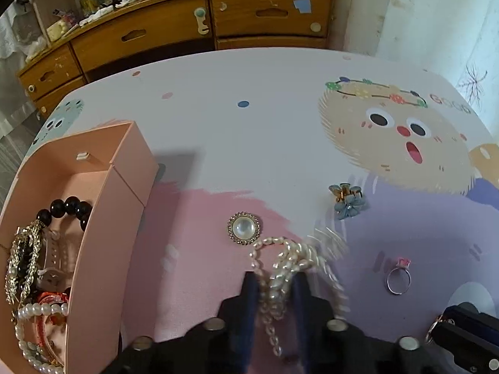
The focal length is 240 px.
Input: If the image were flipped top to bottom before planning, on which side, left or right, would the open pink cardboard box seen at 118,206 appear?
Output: Left.
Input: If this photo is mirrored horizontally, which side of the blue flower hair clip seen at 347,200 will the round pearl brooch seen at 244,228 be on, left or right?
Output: Right.
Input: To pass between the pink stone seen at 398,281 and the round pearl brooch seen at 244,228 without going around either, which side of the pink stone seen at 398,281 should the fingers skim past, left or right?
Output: Left.
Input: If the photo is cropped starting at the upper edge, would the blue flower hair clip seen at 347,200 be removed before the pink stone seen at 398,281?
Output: Yes.
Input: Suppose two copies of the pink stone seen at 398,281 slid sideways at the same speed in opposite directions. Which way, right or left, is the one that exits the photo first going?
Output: Right.
